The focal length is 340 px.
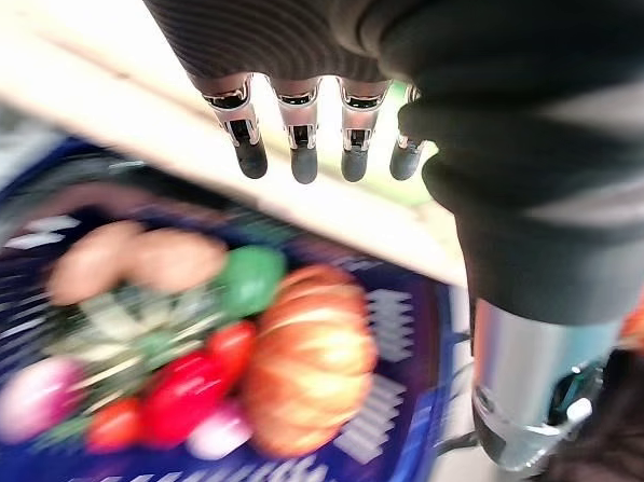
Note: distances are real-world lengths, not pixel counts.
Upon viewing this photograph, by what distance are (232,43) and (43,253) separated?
31.6 cm

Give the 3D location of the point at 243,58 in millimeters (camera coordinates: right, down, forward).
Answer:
(-19, -43, 83)

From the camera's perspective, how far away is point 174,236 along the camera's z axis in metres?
0.359

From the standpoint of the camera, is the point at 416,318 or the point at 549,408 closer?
the point at 549,408

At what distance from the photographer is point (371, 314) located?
443 millimetres

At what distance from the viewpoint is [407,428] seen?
15.73 inches

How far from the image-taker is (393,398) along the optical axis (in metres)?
0.426

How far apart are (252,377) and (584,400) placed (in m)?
0.377

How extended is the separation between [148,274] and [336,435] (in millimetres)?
305

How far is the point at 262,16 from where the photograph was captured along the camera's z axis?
6.7 centimetres

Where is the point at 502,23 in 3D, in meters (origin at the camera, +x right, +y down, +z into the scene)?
(0.022, -0.026, 0.041)

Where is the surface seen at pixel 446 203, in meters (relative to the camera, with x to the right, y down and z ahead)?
(0.023, -0.007, 0.061)

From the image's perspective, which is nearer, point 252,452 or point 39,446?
point 39,446

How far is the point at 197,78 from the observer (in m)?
0.098

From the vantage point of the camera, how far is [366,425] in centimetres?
42.9

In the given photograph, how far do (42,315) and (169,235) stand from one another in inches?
5.46

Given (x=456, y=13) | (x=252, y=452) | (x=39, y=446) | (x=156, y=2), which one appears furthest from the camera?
(x=252, y=452)

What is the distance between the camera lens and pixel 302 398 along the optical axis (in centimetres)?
36.2

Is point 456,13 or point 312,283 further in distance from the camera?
point 312,283

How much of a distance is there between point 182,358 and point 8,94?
11.98 inches

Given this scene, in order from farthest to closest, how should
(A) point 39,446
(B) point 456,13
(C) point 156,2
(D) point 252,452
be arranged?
(D) point 252,452
(A) point 39,446
(C) point 156,2
(B) point 456,13

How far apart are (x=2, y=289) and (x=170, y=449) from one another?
0.220m

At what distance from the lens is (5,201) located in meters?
0.209
